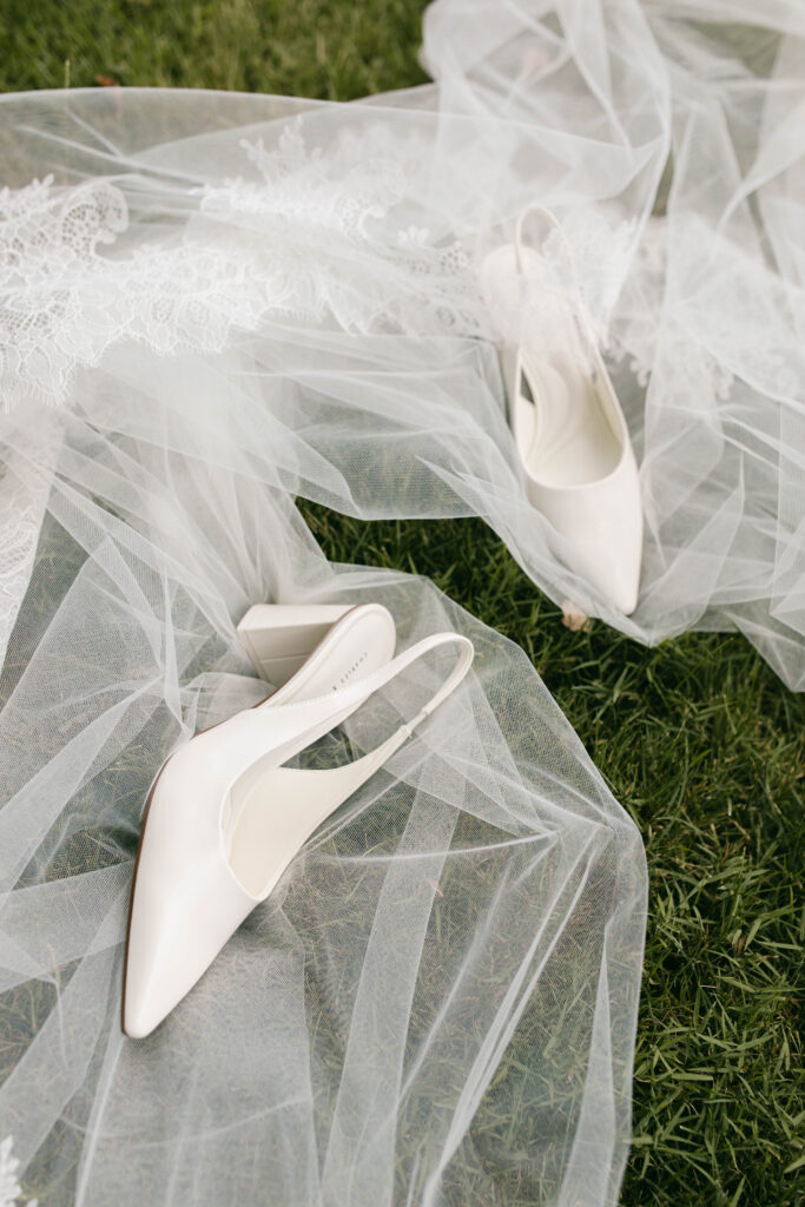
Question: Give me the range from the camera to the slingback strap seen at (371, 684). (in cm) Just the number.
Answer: 64.6

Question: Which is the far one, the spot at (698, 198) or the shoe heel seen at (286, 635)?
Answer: spot at (698, 198)

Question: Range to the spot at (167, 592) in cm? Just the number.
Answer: 65.3

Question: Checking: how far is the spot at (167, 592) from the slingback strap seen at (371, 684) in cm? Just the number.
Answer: 10.7

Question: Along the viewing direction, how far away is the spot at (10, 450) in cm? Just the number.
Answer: 66.4

